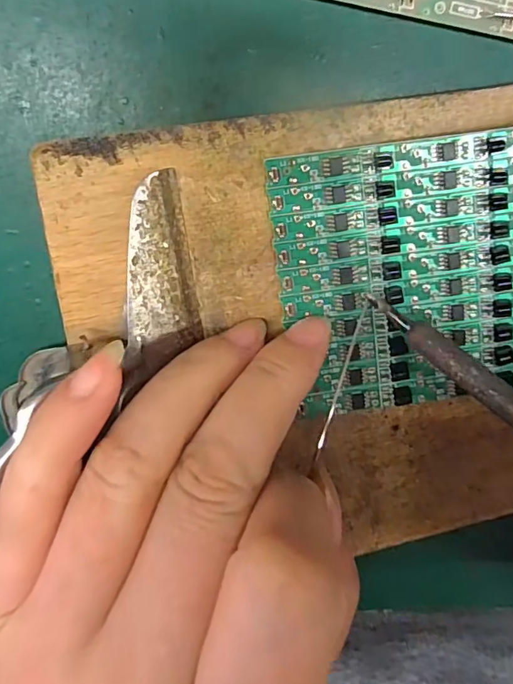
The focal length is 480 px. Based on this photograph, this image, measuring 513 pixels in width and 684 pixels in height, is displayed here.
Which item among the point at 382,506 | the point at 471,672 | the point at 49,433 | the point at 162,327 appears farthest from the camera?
the point at 471,672

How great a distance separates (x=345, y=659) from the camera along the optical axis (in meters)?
0.228

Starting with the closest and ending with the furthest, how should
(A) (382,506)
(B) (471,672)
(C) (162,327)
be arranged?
(C) (162,327), (A) (382,506), (B) (471,672)

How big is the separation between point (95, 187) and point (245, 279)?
0.160ft

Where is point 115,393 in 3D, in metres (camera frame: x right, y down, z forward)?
(-0.031, 0.009, 0.113)

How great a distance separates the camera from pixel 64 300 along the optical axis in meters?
0.132

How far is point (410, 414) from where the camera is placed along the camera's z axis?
168mm

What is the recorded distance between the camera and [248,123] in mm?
120

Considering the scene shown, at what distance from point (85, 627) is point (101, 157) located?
100mm

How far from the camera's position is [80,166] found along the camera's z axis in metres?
0.118

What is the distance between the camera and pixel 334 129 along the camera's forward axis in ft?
0.410

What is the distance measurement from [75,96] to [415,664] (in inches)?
9.57

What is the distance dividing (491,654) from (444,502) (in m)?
0.090

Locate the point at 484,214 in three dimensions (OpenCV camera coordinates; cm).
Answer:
(6.5, -3.8, 13.3)

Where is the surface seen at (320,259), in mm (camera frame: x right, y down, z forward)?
(18, -26, 138)

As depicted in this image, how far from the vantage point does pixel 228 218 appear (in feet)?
0.429

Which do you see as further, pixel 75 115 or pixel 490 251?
pixel 490 251

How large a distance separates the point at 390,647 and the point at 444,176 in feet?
0.640

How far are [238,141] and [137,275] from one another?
4.5 cm

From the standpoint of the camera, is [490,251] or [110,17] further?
[490,251]

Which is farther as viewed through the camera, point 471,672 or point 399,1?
point 471,672

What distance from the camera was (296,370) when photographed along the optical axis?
127mm

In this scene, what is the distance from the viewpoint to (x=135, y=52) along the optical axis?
0.113 metres
